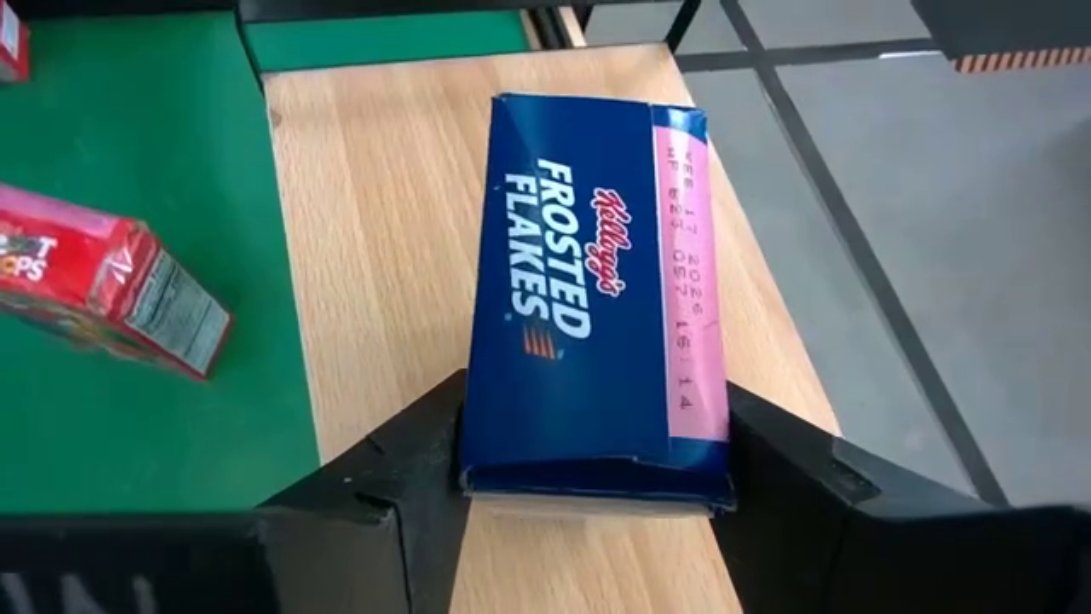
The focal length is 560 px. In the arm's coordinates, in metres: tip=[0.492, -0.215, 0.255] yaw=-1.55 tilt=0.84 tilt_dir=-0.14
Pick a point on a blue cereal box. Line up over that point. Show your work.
Blue cereal box: pixel (595, 292)
Going straight down, the gripper lands at: (594, 398)
Offset right in the image ≈ -0.008 m
Offset up in the image ≈ 0.007 m
Image right, in the arm's axes = (cos(yaw), sin(yaw)) = (cos(-1.55), sin(-1.55)) = (0.021, -1.000)
Image up, in the arm's axes = (-sin(yaw), cos(yaw)) = (1.000, 0.021)
Move = offset right × image right + offset up × image up = -0.008 × (0.021, -1.000) + 0.007 × (1.000, 0.021) = (0.007, 0.008) m
Goal = tip + move = (0.492, -0.215) + (0.007, 0.008) = (0.499, -0.207) m
Length of the move = √(0.007² + 0.008²) = 0.011 m
Lined up before the move (within 0.02 m)? 0.011 < 0.02, so yes
